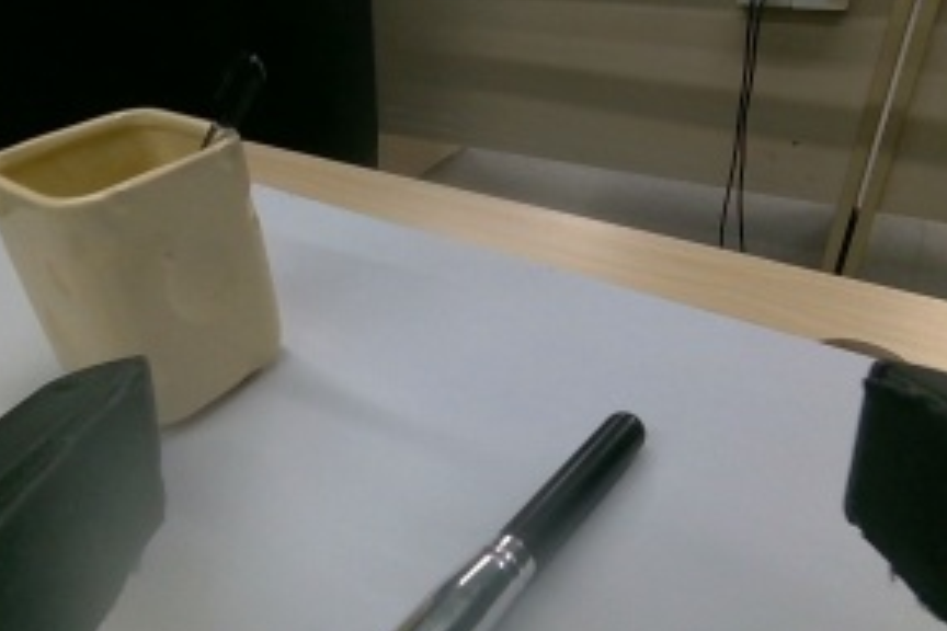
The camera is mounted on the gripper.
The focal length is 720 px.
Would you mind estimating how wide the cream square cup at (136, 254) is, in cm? 9.5 centimeters
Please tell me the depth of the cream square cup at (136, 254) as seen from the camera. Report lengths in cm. 25.4 centimeters
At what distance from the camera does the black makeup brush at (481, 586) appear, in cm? 21.0 centimeters
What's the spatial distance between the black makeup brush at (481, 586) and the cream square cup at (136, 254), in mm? 164 millimeters
